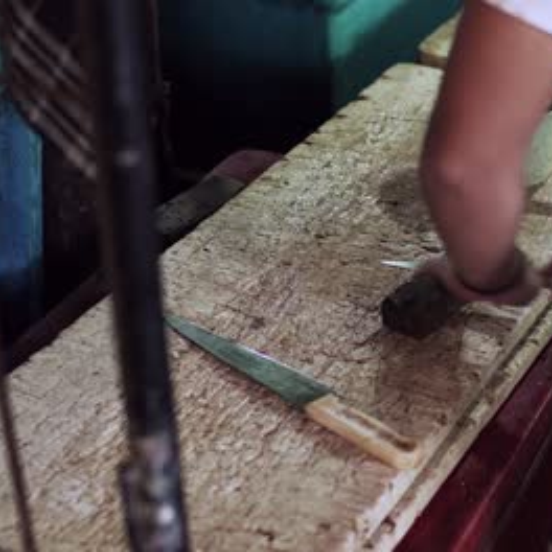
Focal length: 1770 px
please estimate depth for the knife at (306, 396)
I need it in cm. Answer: 171.8 centimetres
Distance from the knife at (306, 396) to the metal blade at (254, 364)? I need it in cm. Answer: 7.5 centimetres
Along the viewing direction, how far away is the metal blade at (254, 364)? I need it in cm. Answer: 176.0 centimetres
